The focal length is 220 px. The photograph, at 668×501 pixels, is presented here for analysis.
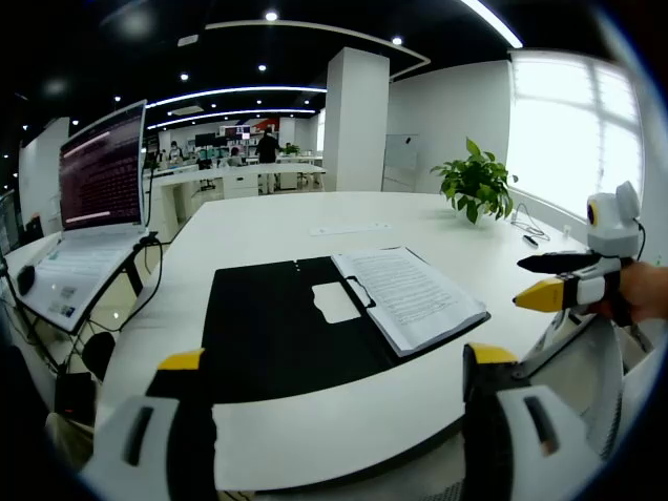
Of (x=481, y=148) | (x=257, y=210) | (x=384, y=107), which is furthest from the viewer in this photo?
(x=384, y=107)

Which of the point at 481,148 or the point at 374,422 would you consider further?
the point at 481,148

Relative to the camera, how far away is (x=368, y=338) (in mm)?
308

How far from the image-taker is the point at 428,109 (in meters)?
2.740

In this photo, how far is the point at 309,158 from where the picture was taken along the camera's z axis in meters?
5.106

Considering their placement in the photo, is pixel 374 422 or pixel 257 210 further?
pixel 257 210

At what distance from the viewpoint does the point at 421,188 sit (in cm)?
320.4

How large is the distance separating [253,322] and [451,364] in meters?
0.306

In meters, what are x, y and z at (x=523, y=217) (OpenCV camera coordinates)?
(1.436, -0.246, 1.206)

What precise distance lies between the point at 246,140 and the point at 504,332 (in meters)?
5.429

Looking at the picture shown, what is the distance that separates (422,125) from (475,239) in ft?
10.168

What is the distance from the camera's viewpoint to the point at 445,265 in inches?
20.41

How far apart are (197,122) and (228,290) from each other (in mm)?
7394

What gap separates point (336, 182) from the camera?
9.602 feet

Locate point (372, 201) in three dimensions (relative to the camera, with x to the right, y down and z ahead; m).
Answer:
(0.197, -0.254, 1.108)

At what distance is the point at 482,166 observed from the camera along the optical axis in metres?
0.756

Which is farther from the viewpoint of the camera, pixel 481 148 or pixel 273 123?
pixel 273 123

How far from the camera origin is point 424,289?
40.3 centimetres

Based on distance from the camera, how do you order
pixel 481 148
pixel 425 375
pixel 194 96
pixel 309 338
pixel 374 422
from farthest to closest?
pixel 194 96, pixel 481 148, pixel 309 338, pixel 425 375, pixel 374 422

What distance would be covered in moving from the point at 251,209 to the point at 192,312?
0.635m

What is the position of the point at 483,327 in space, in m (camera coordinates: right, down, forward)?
(0.268, 0.138, 0.313)

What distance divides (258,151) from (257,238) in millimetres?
4213

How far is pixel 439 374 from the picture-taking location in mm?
241
